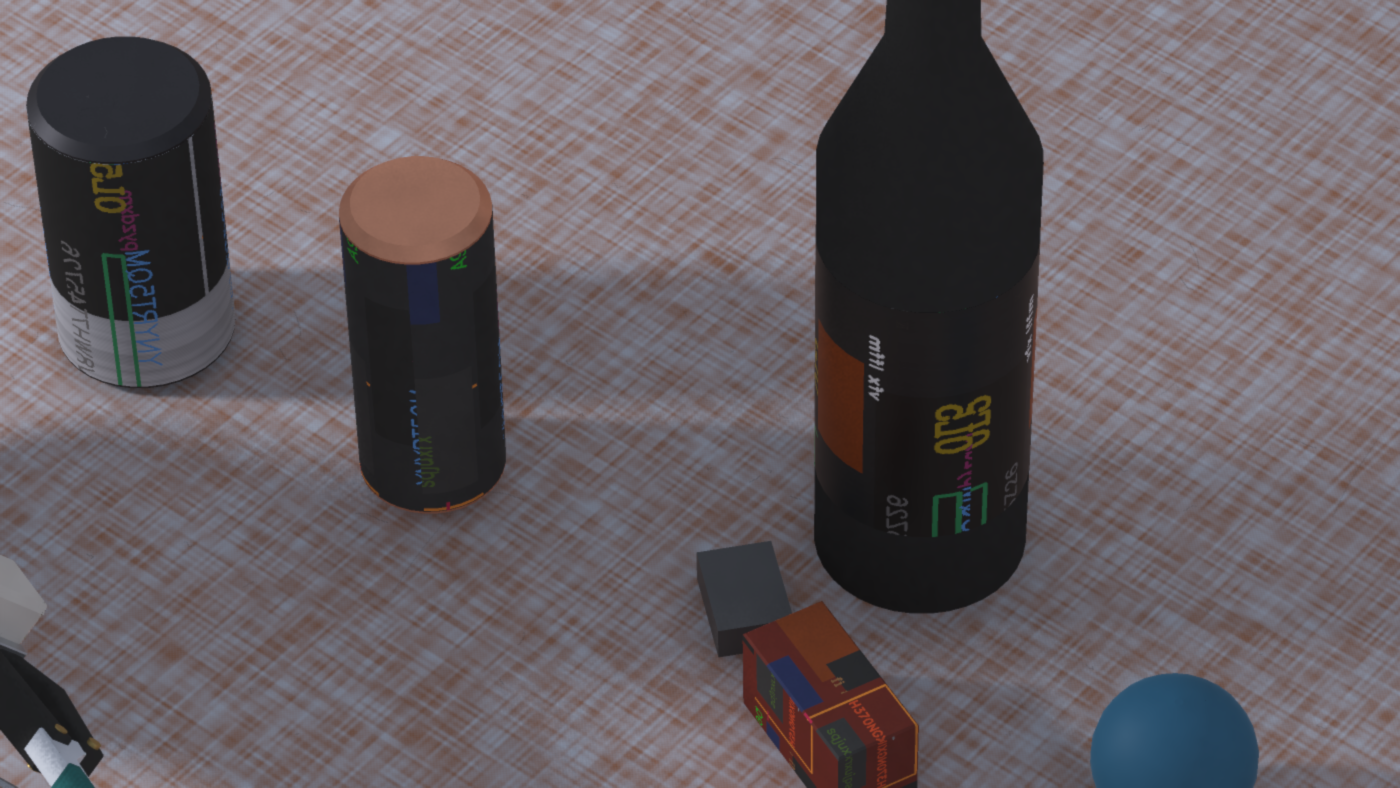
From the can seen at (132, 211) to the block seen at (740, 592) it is 0.26 metres.
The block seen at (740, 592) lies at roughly 1.86 metres from the camera.
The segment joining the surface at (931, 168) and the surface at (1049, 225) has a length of 0.29 metres.
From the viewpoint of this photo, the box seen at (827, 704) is 1.80 metres away.
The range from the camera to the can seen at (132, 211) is 1.89 metres.
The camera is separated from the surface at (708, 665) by 1.86 metres.
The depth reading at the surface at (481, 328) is 1.85 metres.
